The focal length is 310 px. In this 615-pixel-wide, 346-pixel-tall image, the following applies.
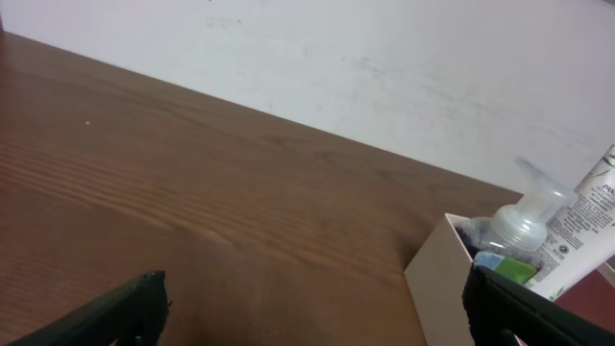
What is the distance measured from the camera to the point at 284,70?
56.9 centimetres

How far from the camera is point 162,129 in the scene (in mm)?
452

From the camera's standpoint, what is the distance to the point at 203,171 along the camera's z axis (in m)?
0.399

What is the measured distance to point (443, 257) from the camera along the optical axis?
0.951ft

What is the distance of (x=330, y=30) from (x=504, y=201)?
0.468m

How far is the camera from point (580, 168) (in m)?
0.632

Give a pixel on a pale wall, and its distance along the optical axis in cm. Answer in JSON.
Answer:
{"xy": [385, 66], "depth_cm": 55.1}

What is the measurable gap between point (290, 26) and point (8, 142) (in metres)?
0.414

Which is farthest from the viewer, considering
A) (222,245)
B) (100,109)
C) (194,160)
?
(100,109)

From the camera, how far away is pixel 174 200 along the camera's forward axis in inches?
13.45

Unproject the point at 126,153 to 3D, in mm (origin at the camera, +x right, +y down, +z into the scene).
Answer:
(-227, -25, 383)

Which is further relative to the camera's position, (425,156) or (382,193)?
(425,156)

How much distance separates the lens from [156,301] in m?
0.093

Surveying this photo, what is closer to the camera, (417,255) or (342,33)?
(417,255)

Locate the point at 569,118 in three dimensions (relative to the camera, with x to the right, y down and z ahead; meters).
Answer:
(0.487, -0.103, 0.578)

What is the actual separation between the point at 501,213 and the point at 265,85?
1.473ft

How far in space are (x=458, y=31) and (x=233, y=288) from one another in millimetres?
519

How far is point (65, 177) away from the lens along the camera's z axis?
12.62 inches
